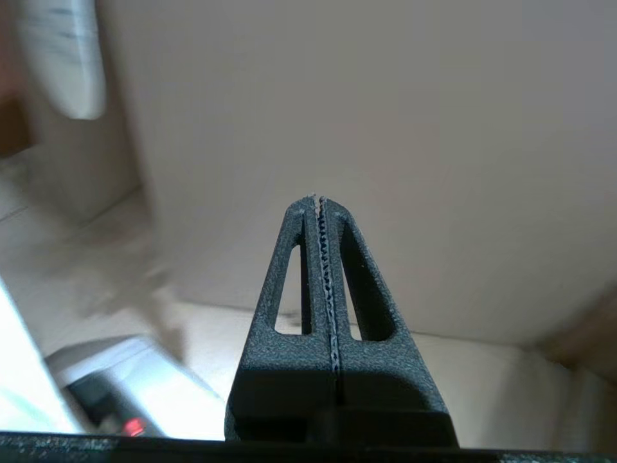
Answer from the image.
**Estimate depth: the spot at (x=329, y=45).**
Maybe 53.2 centimetres.

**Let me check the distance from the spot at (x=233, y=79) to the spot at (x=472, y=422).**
About 88.3 centimetres, straight-line.

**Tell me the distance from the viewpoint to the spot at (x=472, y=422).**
Approximately 96.3 centimetres.

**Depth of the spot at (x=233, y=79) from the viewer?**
Estimated at 57.9 centimetres.

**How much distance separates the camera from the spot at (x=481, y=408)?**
I'd estimate 98.1 centimetres.

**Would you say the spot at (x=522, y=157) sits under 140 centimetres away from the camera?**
yes

